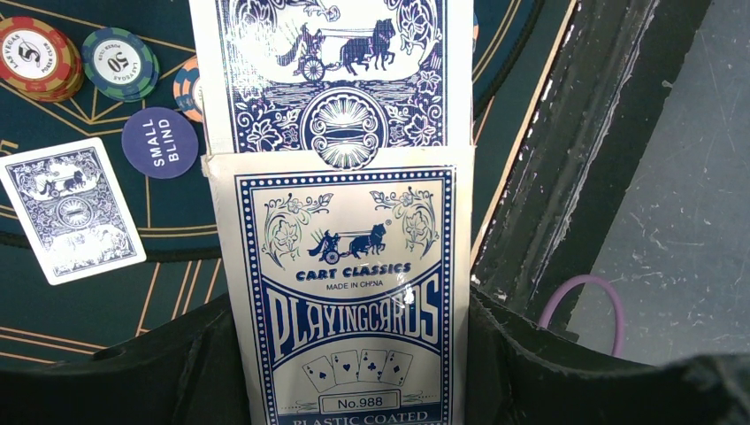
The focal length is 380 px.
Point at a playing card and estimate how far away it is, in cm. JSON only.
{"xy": [58, 179], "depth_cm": 24.7}
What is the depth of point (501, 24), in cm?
28.8
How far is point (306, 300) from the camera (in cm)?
9.7
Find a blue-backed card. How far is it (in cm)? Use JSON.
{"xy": [337, 75], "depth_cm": 8.8}
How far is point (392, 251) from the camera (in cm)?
9.8
